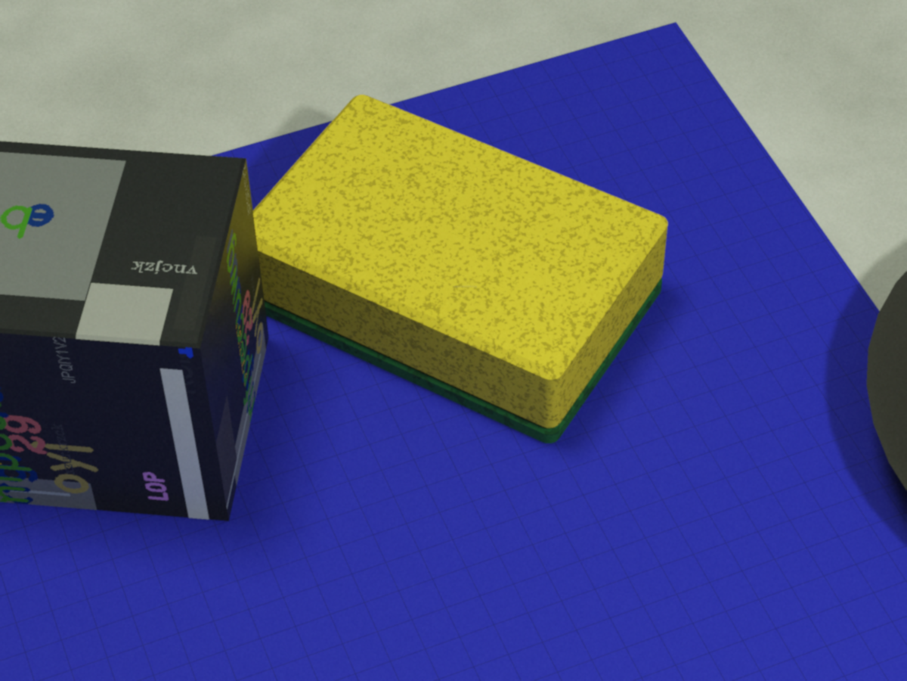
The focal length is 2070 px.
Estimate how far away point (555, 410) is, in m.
0.551
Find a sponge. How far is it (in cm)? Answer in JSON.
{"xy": [457, 265], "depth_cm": 56.4}
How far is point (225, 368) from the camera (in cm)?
52.6
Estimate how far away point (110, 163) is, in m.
0.531
